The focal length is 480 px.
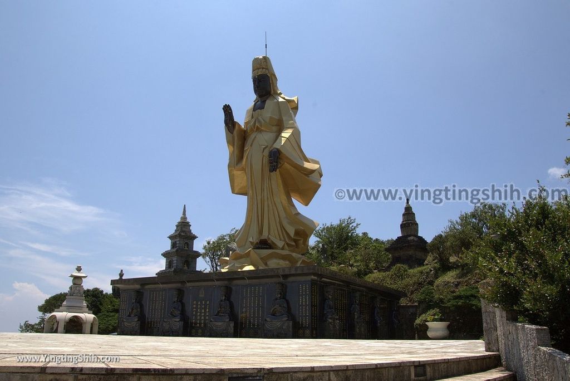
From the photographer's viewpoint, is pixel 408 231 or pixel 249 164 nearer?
pixel 249 164

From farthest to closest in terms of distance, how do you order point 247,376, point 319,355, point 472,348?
point 472,348 > point 319,355 > point 247,376

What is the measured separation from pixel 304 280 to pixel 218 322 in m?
2.16

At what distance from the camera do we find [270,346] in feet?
19.0

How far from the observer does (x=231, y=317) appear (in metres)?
10.2

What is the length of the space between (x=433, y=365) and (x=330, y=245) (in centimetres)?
2856

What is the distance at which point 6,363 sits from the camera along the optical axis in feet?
8.68

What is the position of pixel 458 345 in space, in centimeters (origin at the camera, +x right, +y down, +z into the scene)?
(278, 248, 762)

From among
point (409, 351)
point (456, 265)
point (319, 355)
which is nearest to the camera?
point (319, 355)

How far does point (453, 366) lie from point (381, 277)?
20981mm

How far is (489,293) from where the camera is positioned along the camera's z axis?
5828mm

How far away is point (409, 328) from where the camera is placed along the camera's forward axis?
14250 millimetres

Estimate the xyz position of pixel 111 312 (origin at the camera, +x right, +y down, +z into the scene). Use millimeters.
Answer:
(-10599, 7468, 29078)

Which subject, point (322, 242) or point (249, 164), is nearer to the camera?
point (249, 164)

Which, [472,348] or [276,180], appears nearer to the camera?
[472,348]

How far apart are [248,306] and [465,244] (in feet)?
58.1

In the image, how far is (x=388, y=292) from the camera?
1306 cm

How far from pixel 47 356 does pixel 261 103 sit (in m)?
10.5

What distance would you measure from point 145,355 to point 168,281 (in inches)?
312

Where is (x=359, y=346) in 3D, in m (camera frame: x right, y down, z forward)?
(0.97, 2.03, 6.19)

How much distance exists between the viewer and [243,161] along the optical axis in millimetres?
13156

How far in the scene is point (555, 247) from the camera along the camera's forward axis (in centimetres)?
550

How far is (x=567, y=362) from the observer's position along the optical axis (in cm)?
371
